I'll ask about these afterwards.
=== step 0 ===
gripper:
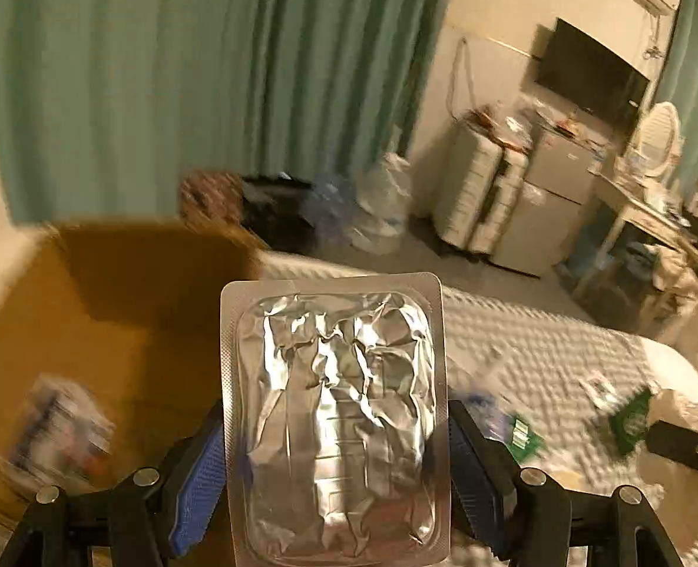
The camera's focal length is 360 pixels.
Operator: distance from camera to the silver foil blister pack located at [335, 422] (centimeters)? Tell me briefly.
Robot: Somewhere near 9.3 centimeters.
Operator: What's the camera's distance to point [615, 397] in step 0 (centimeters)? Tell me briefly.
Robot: Around 46.8 centimeters.
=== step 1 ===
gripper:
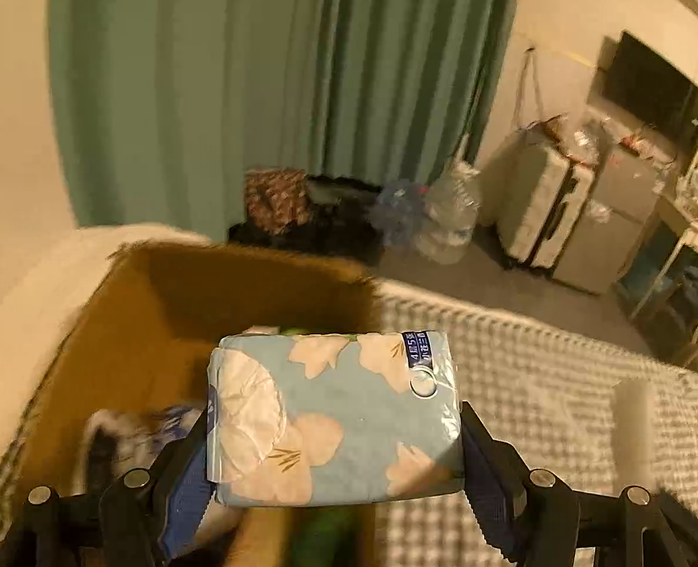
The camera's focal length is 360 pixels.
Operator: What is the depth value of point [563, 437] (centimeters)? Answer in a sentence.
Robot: It's 38.4 centimeters away.
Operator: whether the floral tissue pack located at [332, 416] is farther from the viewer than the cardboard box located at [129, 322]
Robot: No.
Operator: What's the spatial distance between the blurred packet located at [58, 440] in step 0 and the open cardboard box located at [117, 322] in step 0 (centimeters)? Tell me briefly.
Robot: Somewhere around 18.3 centimeters.
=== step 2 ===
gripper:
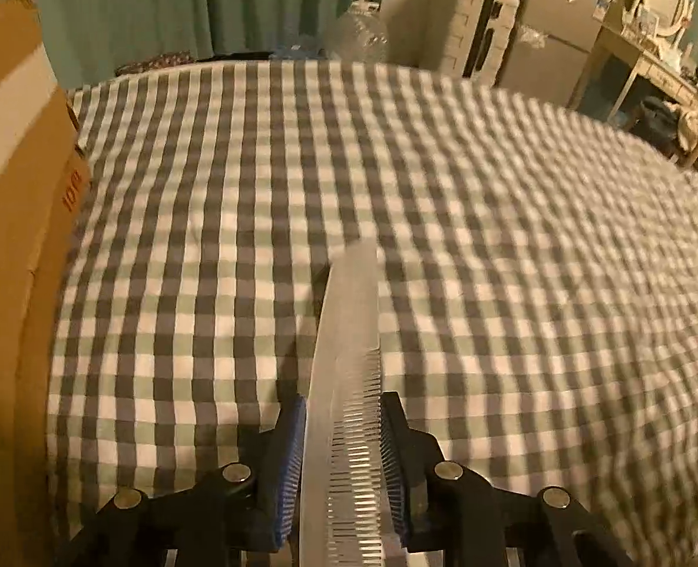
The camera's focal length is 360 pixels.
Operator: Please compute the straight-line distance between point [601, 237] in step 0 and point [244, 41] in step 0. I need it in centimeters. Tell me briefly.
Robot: About 223.3 centimeters.
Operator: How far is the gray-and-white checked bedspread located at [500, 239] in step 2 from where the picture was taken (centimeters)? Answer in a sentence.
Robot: It's 21.3 centimeters away.
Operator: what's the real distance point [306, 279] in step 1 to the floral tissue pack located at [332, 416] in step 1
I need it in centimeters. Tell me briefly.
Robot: About 22.3 centimeters.
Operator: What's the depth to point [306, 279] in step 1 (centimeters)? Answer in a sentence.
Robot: Its depth is about 31.5 centimeters.
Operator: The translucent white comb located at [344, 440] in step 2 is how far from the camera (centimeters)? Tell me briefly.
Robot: Somewhere near 12.1 centimeters.
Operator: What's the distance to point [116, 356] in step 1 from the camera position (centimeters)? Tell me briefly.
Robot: Around 27.1 centimeters.
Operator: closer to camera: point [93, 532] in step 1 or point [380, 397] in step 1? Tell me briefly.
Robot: Closer: point [93, 532] in step 1
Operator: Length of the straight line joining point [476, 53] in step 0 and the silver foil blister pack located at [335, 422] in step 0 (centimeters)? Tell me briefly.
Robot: 209.4 centimeters
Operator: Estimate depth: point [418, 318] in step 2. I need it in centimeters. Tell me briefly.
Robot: 18.0 centimeters.
